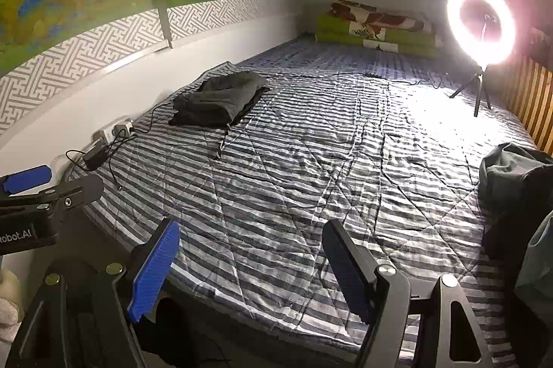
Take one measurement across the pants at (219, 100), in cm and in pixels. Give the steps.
Actual size ~ 28.9 cm
Endpoints: (178, 124), (261, 76)
Size in pixels = sqrt((261 - 178)**2 + (124 - 76)**2) = 96 px
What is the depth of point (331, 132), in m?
0.50
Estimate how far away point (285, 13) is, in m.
1.30
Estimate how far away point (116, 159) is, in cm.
54.0
